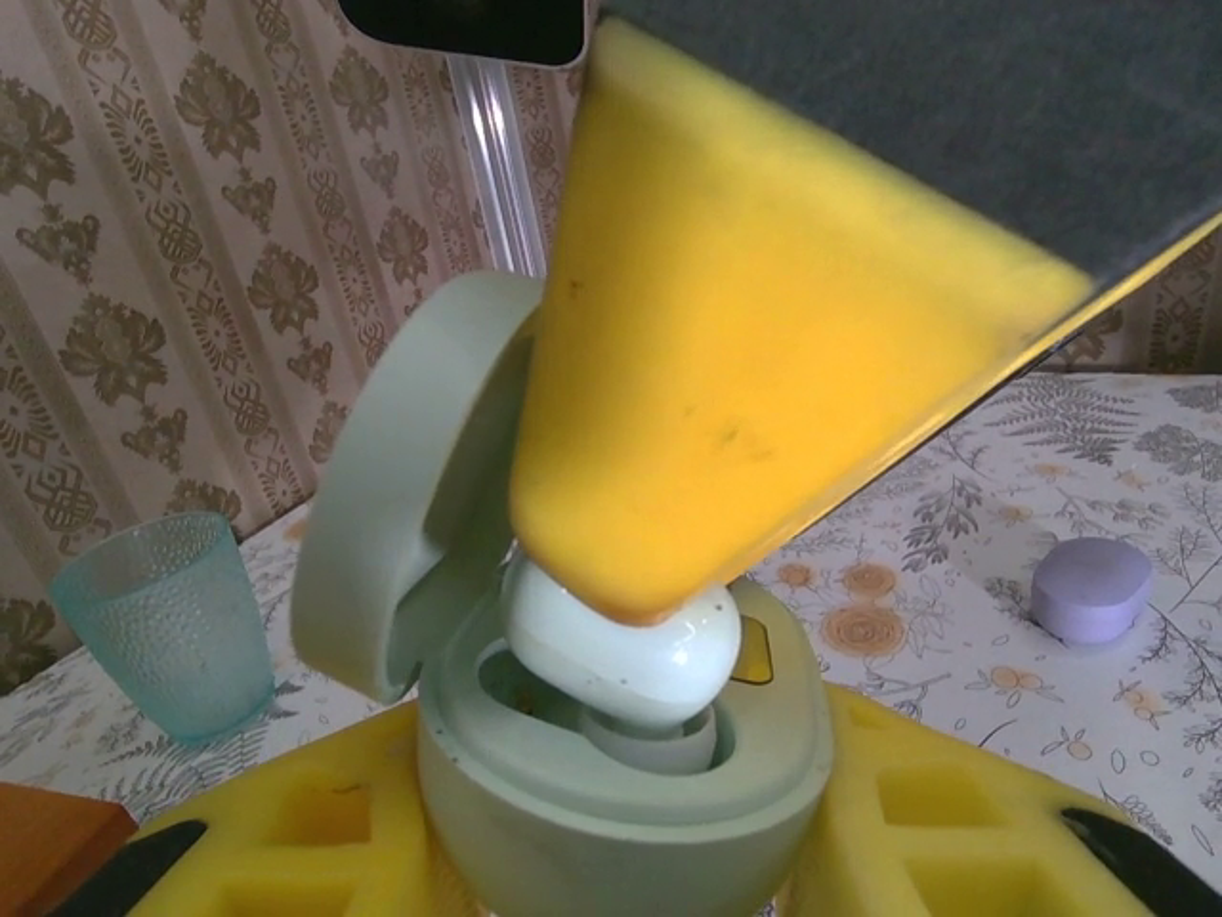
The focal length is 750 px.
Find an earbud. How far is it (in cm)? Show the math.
Pixel: (621, 650)
Edges: (504, 626), (731, 666)
Apparent size = sqrt((731 - 504)^2 + (666 - 626)^2) = 230 px
Real size: about 1.9 cm
Depth = focal length * real size / apparent size = 750 * 1.9 / 230 = 6.2 cm
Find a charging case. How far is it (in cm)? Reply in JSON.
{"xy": [631, 763], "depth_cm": 6.3}
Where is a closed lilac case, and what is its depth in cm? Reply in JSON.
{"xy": [1093, 585], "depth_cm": 32.5}
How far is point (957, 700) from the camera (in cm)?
31.4
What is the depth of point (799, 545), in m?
0.434
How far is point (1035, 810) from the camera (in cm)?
6.1
